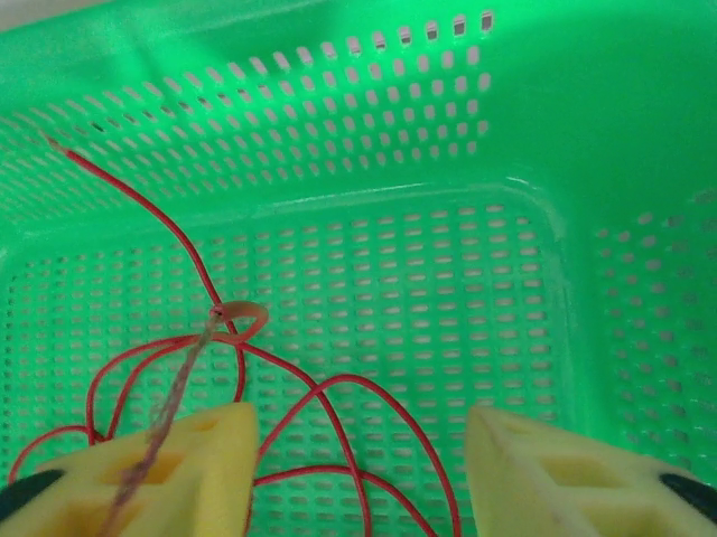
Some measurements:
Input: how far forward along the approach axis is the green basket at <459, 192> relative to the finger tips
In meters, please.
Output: 0.110
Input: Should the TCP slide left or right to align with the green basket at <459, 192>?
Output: right
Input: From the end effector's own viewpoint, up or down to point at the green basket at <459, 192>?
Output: up
